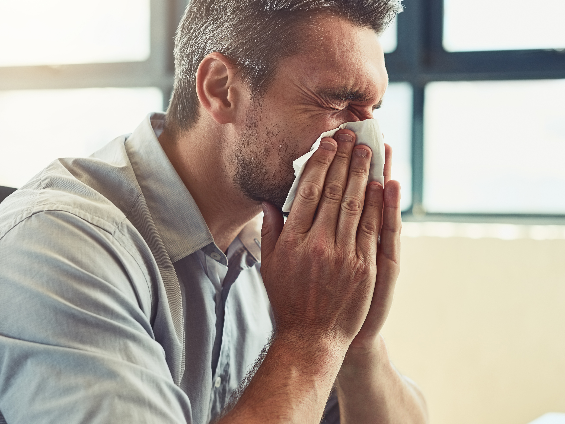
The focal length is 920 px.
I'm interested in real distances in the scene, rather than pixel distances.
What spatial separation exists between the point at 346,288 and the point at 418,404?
31cm

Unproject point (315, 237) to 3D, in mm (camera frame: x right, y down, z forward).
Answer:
(39, 30, 1108)

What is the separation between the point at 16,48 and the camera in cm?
313

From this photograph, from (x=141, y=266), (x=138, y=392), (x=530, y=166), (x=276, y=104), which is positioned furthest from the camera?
(x=530, y=166)

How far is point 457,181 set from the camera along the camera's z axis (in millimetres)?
2663

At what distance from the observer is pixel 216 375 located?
1251 mm

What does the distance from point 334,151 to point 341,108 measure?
7 cm

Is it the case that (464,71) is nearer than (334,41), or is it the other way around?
(334,41)

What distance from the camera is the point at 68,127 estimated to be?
3050mm

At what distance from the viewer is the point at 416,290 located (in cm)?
251

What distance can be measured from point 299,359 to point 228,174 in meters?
0.32

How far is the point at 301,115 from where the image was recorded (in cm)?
121

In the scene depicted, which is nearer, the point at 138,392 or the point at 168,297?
the point at 138,392

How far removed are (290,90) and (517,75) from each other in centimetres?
154

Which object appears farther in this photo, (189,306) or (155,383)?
(189,306)

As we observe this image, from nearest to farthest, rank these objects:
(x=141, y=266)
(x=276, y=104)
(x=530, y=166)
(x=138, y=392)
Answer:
(x=138, y=392)
(x=141, y=266)
(x=276, y=104)
(x=530, y=166)

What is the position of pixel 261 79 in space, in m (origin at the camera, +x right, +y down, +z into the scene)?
(-0.03, -0.17, 1.22)

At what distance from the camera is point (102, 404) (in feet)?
2.73

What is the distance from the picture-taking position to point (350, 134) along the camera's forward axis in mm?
1192

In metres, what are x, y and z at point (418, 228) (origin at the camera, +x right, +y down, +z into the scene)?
(0.38, 0.05, 2.58)

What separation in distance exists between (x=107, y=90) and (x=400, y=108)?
3.16 ft

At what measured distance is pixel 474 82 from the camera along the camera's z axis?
104 inches

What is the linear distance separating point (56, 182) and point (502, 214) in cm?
179
